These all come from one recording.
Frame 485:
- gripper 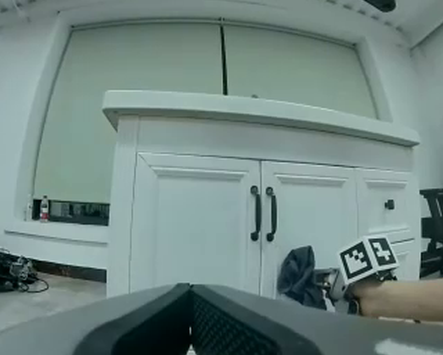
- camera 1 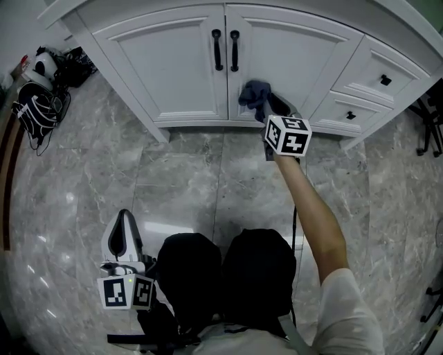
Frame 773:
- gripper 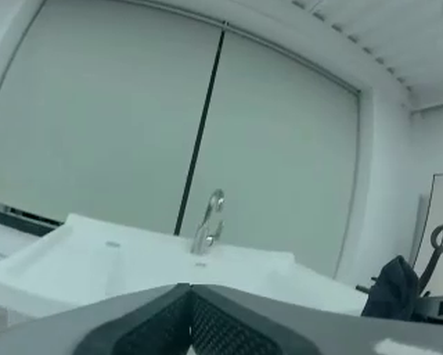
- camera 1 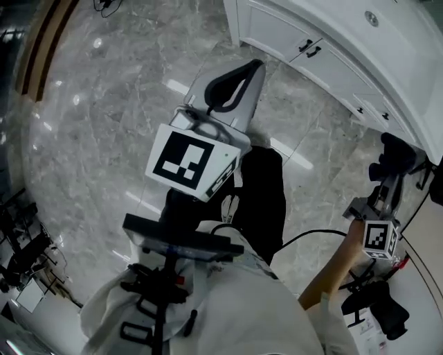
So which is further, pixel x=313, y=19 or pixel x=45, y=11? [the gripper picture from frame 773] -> pixel x=313, y=19
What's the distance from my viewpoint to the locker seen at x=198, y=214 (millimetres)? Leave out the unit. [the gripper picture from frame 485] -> 442
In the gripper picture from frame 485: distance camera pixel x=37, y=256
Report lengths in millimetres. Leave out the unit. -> 1144
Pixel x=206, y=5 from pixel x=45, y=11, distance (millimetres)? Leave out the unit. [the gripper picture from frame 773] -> 1466
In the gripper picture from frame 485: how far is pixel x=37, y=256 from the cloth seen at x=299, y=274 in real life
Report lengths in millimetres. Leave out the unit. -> 1737
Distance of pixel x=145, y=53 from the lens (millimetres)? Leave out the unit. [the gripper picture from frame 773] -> 1478
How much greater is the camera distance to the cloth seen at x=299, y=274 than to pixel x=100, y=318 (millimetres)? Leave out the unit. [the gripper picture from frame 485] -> 374
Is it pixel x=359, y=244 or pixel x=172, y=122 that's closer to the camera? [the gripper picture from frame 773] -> pixel x=172, y=122
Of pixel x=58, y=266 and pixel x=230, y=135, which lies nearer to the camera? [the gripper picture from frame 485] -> pixel x=230, y=135
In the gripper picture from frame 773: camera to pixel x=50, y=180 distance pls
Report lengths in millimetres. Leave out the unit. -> 1179
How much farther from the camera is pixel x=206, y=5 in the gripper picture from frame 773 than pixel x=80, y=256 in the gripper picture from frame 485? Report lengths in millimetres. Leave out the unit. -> 331
